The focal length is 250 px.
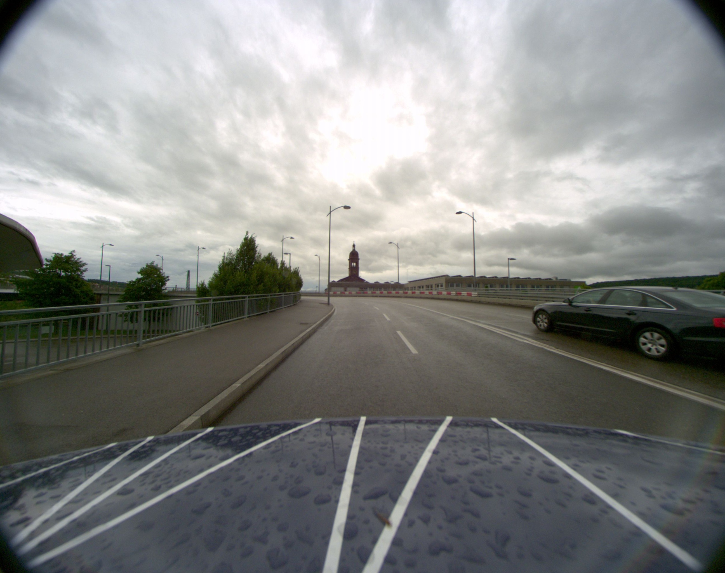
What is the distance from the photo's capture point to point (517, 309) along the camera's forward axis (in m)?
17.0

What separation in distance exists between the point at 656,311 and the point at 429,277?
2691 inches

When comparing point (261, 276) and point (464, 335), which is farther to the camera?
point (261, 276)

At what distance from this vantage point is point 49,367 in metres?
3.92

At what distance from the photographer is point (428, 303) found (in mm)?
23348

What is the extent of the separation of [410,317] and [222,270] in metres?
9.41

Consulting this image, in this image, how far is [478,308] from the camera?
1763cm

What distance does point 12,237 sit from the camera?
9.67 m

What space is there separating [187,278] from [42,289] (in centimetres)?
4287

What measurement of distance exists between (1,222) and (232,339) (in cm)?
921

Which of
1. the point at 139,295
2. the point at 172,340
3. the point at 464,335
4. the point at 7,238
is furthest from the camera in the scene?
the point at 139,295

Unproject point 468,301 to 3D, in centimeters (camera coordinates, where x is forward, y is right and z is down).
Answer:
(2418, 997, 117)

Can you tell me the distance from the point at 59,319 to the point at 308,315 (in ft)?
33.1

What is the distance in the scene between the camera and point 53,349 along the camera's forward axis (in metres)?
3.99

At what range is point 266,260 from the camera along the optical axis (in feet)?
61.2

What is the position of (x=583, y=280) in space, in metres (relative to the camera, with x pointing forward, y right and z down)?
(72.86, 62.92, -2.58)

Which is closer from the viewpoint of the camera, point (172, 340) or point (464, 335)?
point (172, 340)

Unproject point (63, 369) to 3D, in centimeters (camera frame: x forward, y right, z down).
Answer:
(411, -485, 129)

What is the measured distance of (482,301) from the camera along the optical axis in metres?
22.0

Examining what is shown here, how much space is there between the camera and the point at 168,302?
4042cm

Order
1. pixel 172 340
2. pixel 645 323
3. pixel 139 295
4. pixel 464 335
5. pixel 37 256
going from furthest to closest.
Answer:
pixel 139 295 > pixel 37 256 > pixel 464 335 > pixel 172 340 > pixel 645 323

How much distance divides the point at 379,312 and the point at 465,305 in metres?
8.45

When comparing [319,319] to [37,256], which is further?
[37,256]
